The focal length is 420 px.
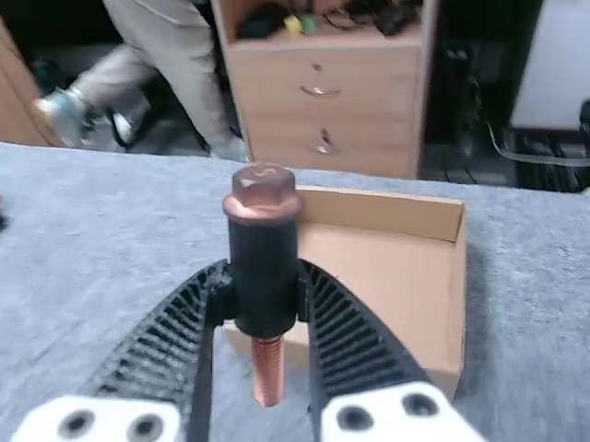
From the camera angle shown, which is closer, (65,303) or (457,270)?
(457,270)

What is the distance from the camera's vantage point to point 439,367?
0.249 meters

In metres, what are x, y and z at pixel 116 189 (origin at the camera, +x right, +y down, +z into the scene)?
(-0.214, -0.030, 0.515)

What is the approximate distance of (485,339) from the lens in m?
0.296

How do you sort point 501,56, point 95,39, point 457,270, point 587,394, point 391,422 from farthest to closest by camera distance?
1. point 95,39
2. point 501,56
3. point 457,270
4. point 587,394
5. point 391,422

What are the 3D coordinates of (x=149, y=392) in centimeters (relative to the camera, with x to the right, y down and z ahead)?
(-2.8, 3.5, 8.2)

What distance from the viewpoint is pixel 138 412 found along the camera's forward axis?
7.4cm

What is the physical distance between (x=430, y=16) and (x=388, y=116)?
11.42 inches

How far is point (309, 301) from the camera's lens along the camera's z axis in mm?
114

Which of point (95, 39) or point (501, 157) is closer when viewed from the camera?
point (501, 157)

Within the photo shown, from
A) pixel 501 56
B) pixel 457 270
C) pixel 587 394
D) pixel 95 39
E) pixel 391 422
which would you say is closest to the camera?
pixel 391 422

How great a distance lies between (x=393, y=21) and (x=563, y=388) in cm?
109.5

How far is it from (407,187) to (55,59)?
6.963 ft

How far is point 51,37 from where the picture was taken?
192.6 cm

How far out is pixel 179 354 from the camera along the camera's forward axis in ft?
0.302

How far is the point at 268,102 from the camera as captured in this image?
1.291 meters

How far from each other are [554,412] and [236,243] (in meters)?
0.249

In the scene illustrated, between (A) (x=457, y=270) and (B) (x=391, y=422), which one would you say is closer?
(B) (x=391, y=422)

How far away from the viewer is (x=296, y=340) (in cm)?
28.9

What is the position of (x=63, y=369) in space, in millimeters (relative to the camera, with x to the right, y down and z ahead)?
(-180, 124, 332)

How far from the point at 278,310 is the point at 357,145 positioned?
1.213m

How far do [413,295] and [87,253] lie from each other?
32.4 cm

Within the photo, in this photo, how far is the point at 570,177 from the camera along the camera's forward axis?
1.260 metres
